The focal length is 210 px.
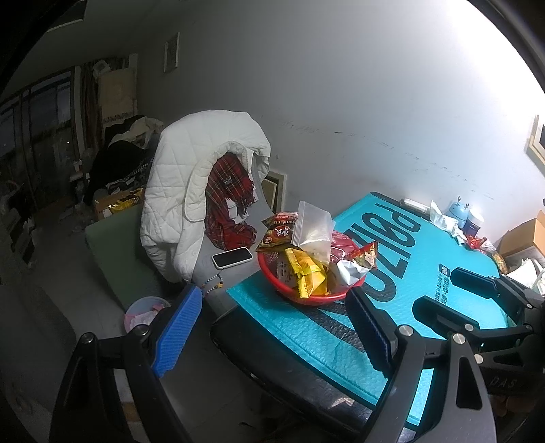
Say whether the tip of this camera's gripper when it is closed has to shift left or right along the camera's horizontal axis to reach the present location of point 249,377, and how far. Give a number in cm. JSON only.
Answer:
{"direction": "left", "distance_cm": 2.9}

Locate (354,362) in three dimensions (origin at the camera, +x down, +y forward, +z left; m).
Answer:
(0.178, 0.229, -0.113)

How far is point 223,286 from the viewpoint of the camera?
27.38 inches

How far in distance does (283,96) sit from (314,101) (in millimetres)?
172

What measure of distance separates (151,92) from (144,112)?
0.410 m

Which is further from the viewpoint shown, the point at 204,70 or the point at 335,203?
the point at 204,70

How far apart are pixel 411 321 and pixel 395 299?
5.6cm

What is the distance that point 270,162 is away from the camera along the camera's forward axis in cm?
107.9

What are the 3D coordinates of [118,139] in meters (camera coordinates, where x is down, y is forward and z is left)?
(-0.920, 1.542, 1.536)

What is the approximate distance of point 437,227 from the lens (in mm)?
550

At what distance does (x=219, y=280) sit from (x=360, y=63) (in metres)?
0.992

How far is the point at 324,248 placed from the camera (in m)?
0.266

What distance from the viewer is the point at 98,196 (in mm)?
1308

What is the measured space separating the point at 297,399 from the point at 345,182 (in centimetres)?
82.4

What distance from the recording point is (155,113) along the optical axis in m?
1.807

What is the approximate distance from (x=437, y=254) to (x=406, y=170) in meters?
0.367

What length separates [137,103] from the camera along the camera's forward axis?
6.867 feet

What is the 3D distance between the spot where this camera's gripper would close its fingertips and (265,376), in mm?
177

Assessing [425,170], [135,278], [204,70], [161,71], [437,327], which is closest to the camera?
[437,327]

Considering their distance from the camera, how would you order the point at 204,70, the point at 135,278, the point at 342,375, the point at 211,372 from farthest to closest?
the point at 204,70 > the point at 135,278 > the point at 211,372 > the point at 342,375

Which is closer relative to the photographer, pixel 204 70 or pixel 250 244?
pixel 250 244

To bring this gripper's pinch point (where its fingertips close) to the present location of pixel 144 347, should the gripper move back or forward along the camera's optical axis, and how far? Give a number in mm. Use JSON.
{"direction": "back", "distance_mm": 65}

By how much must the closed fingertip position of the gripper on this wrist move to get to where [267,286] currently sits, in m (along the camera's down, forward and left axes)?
(0.055, 0.205, 0.006)

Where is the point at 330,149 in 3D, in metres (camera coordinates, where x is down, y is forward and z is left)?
(-0.352, 0.830, -0.256)

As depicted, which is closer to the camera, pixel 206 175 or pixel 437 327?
pixel 437 327

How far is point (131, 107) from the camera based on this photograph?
76.34 inches

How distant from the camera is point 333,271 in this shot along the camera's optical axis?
26.0 centimetres
